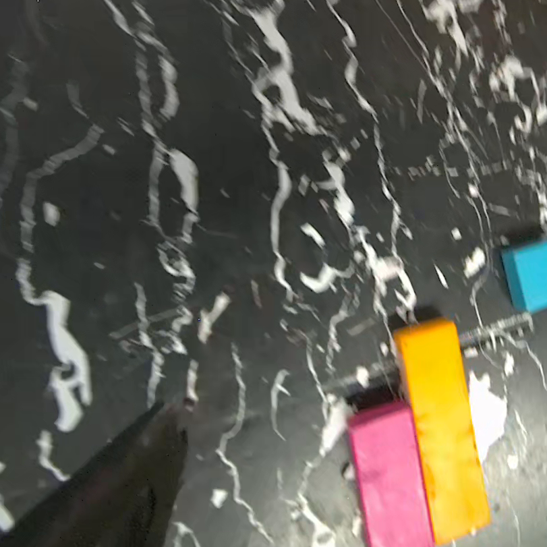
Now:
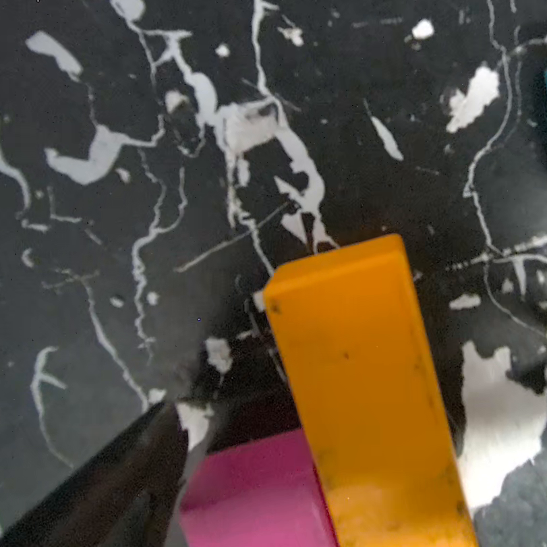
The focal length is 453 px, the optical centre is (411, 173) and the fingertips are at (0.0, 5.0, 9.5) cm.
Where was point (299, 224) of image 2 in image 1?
[404, 313]
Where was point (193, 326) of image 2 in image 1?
[353, 361]
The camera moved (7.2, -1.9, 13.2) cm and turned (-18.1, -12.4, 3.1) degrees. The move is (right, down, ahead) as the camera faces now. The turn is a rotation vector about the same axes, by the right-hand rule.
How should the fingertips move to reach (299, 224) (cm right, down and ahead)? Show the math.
Match in image 1: (404, 313)
Lens distortion: small
With the camera's turn undone = (404, 313) rotated by (18.1, 12.4, -3.1) degrees = (506, 164)
Disparity in x = 506 - 299 = 207 px
Pixels from centre = 506 - 411 = 95 px
Depth = (focal length * move right - pixels from centre * move ahead) / disparity = (453 * 7.2 - 95 * 13.2) / 207 = (3261.6 - 1254) / 207 = 2007.6 / 207 = 9.7 cm
Right of the camera = (x - centre x) * depth / focal length = (299 - 411) * 9.7 / 453 = -2.4 cm
Down from the camera = (y - centre y) * depth / focal length = (224 - 173) * 9.7 / 453 = 1.1 cm
Offset = (right, down, depth) - fingertips = (-2.4, 1.1, 9.7) - (0.0, 5.0, 9.5) = (-2.4, -3.9, 0.2) cm
Between the fingers? no
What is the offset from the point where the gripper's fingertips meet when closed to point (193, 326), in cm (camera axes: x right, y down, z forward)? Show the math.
Match in image 1: (353, 361)
Lens distortion: small
With the camera's turn undone = (353, 361) rotated by (18.1, 12.4, -3.1) degrees = (459, 208)
Disparity in x = 459 - 193 = 266 px
Pixels from centre = 459 - 411 = 48 px
Depth = (focal length * move right - pixels from centre * move ahead) / disparity = (453 * 7.2 - 48 * 13.2) / 266 = (3261.6 - 633.6) / 266 = 2628 / 266 = 9.9 cm
Right of the camera ≈ -4.8 cm
Down from the camera ≈ 3.1 cm
Offset = (right, down, depth) - fingertips = (-4.8, 3.1, 9.9) - (0.0, 5.0, 9.5) = (-4.8, -1.9, 0.4) cm
Between the fingers? maybe
